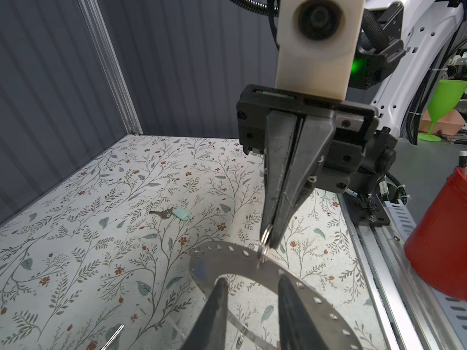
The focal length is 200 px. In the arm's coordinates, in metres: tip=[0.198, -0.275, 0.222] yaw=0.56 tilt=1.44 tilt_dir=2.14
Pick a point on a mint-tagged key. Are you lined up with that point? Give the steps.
Mint-tagged key: pixel (182, 213)
Spot straight below the gripper: below the image
Error right in the image ~ -0.158 m
Error up in the image ~ 0.260 m
Image right, in the arm's axes = (cos(yaw), sin(yaw)) = (cos(0.56), sin(0.56)) = (0.847, 0.531)
Image up, in the arm's axes = (-sin(yaw), cos(yaw)) = (-0.531, 0.847)
Move = error right * image right + error up * image up = -0.158 * (0.847, 0.531) + 0.260 * (-0.531, 0.847) = (-0.272, 0.136) m
New position = tip + move = (0.198, -0.275) + (-0.272, 0.136) = (-0.074, -0.139) m
Length of the move = sqrt((-0.272)**2 + 0.136**2) = 0.304 m
Lined up (within 0.02 m)? 0.304 >= 0.02, so no
